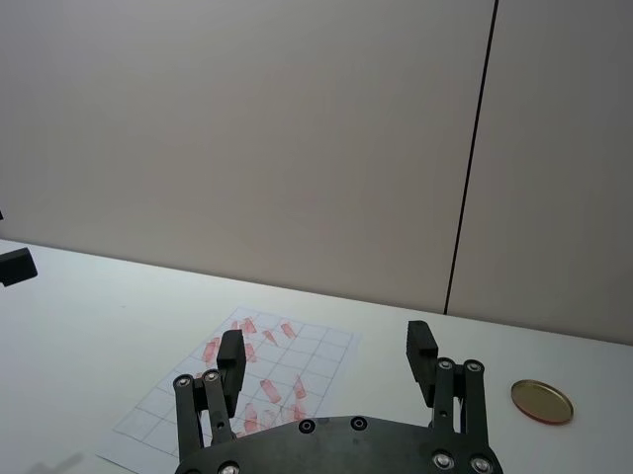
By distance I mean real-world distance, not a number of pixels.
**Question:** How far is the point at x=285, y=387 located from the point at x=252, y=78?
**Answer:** 18.6 inches

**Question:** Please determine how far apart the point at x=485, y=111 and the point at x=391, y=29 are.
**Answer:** 7.1 inches

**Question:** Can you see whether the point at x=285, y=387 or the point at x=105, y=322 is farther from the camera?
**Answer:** The point at x=105, y=322

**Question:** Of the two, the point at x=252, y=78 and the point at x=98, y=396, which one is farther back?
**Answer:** The point at x=252, y=78

